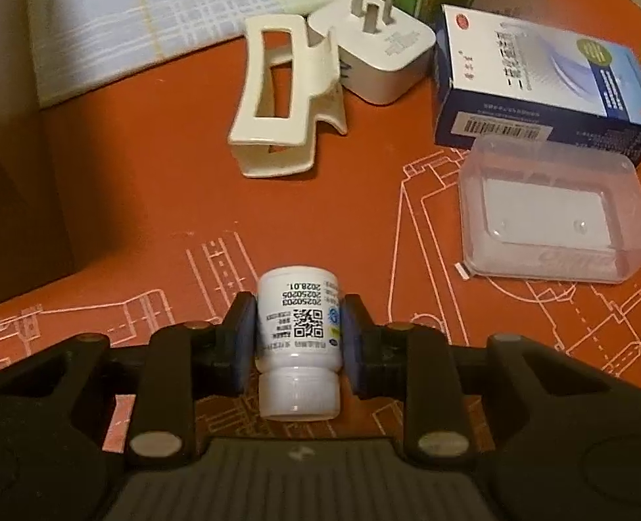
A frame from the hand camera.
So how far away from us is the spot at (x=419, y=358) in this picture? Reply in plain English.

The depth of the spot at (x=419, y=358) is 93mm.

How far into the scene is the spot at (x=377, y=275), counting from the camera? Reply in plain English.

The distance between the camera and the spot at (x=377, y=275) comes out to 197mm.

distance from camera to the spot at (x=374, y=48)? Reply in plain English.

The distance between the camera and the spot at (x=374, y=48) comes out to 219mm.

